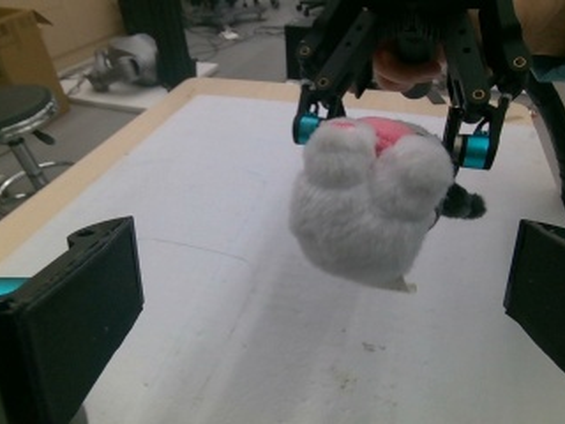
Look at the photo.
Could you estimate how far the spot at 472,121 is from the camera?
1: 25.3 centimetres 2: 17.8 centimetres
2
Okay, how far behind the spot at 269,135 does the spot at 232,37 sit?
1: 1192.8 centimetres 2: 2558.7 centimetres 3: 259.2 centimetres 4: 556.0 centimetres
3
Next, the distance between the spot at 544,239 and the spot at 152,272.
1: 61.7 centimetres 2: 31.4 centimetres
2
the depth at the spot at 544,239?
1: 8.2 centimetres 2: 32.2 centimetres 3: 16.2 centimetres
1
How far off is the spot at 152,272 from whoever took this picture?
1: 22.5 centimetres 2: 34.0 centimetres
2
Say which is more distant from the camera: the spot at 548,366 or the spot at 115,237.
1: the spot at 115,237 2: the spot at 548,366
2
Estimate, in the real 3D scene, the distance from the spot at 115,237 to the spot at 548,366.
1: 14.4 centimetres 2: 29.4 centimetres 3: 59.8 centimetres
2
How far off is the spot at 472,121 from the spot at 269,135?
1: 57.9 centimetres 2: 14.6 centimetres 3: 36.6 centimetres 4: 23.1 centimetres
3
